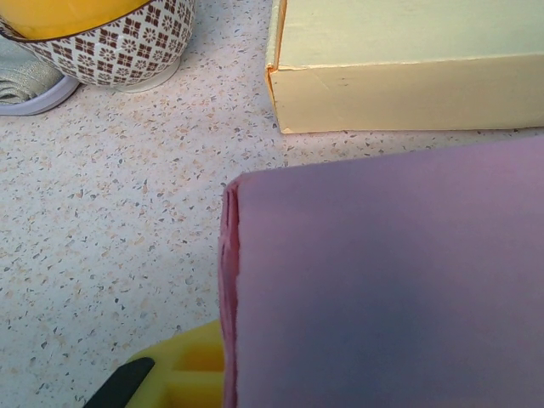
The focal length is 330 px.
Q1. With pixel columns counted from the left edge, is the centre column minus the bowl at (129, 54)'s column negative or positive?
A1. positive

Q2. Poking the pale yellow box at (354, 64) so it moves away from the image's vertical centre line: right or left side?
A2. left

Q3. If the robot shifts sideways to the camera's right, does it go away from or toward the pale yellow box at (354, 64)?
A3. toward

